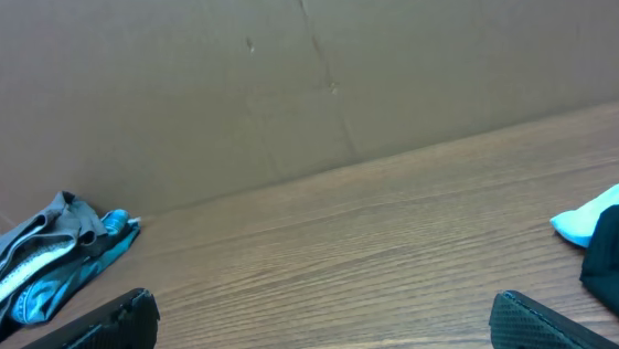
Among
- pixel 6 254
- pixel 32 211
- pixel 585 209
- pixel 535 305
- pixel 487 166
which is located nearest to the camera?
pixel 535 305

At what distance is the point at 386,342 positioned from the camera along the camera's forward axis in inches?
11.81

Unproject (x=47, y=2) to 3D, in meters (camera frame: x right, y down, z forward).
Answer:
(-0.424, -0.279, 0.596)

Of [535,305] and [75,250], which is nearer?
[535,305]

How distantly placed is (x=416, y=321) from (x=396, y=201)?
0.209m

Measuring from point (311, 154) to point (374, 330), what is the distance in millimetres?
394

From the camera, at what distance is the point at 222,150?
2.244ft

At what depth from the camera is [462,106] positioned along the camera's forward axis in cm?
58.5

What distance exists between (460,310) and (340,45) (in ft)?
1.396

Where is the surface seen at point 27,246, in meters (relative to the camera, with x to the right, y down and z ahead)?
(-0.417, 0.107, 0.540)

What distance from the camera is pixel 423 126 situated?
611 mm

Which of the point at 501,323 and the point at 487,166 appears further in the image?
the point at 487,166

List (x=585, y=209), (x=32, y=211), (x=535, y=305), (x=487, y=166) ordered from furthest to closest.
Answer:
1. (x=32, y=211)
2. (x=487, y=166)
3. (x=585, y=209)
4. (x=535, y=305)

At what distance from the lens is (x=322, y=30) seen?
56.0cm

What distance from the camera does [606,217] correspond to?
0.917 feet

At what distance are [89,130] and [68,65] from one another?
0.403 feet

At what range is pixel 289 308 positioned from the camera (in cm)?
37.8

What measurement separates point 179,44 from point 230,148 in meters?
0.195

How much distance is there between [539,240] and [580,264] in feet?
0.146

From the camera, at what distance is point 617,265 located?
10.42 inches

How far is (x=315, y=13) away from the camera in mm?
550

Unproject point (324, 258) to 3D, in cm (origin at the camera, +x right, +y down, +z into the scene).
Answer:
(1.9, 10.2, 43.3)

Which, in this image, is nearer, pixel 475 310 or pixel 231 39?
pixel 475 310
